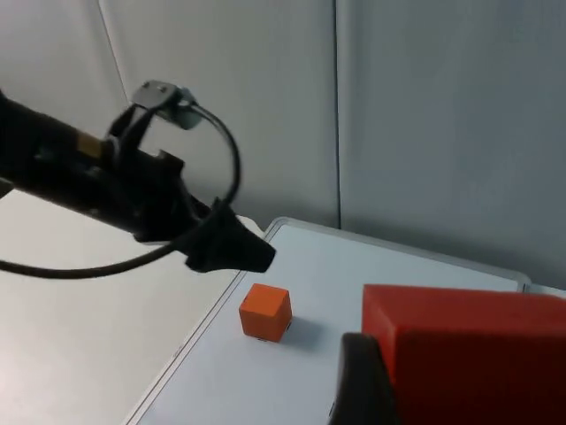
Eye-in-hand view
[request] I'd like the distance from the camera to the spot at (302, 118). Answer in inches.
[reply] About 31.1 in from the camera.
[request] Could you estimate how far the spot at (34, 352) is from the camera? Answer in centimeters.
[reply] Close to 73.5 cm.
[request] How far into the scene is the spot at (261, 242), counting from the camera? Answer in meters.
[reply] 0.427 m or so.
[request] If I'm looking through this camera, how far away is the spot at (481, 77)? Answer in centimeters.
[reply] Looks like 63.7 cm.
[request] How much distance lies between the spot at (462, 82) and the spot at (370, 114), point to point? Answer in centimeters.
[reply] Close to 13.0 cm.
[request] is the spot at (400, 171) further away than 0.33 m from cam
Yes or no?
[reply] yes
